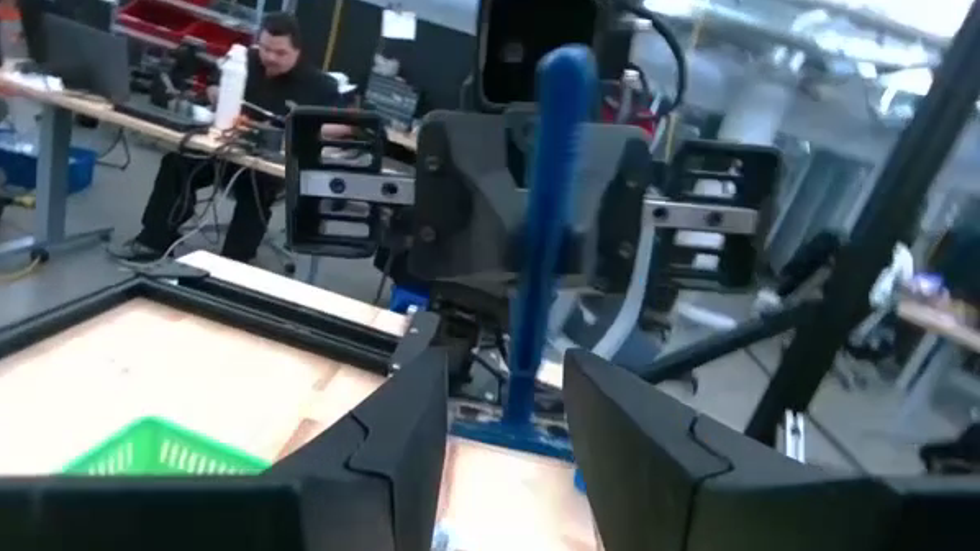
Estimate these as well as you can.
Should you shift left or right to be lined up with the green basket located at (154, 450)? Left
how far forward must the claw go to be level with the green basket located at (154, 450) 189 mm
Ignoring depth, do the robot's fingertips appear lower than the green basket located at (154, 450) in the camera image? No
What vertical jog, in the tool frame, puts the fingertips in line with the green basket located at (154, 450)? 164 mm down
